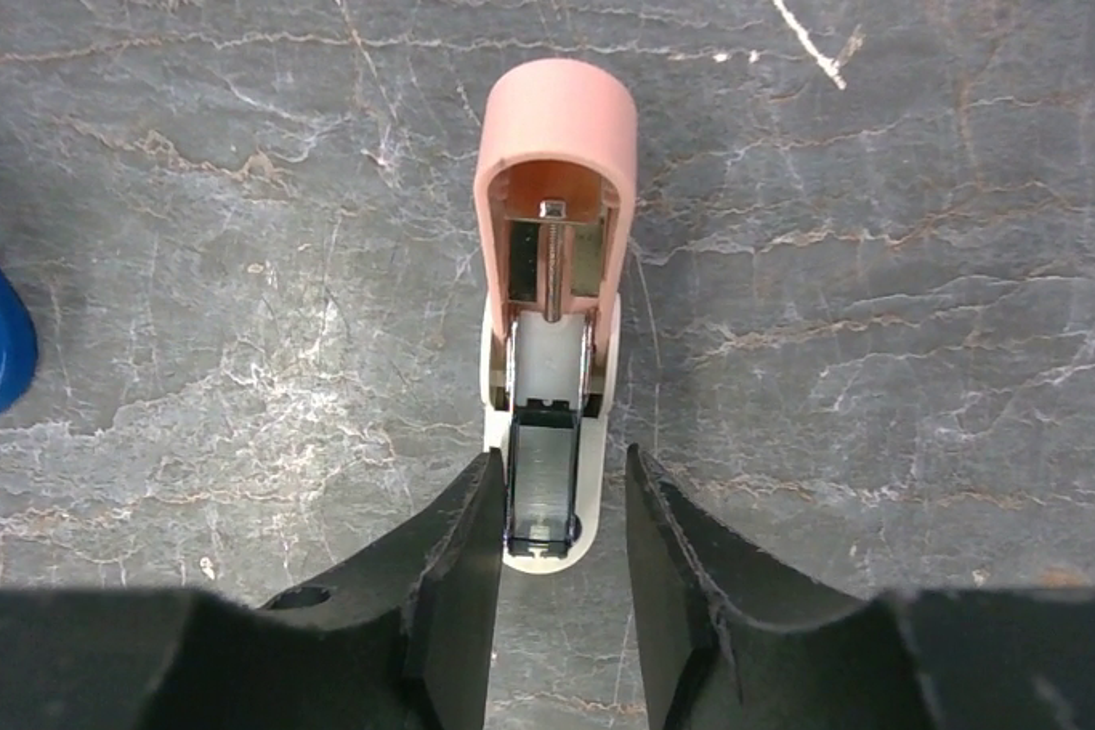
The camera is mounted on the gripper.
Camera-to-stapler seen at (553, 188) range? Round it. Tell me briefly.
Answer:
Maybe 0.11m.
What width must the gripper clear to close on the stapler seen at (553, 188)? Round it. Tell me briefly.
Answer:
Close to 0.03m.
